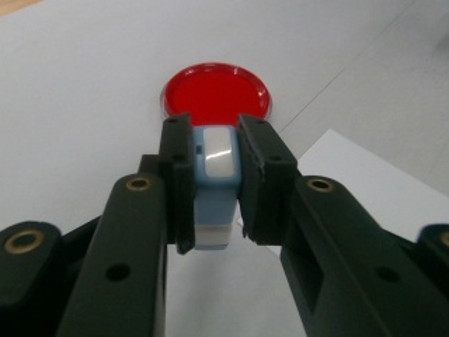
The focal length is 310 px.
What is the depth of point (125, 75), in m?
0.251
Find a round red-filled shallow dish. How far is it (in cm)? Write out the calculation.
Location: (215, 91)
Opposite edges: (163, 94), (268, 94)
Apparent span = 268 − 163 = 105 px
Real span ≈ 7.5 cm
Depth = focal length × real span ÷ apparent span = 310 × 7.5 ÷ 105 = 22.1 cm
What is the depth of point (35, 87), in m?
0.241
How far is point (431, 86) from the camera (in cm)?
24.9
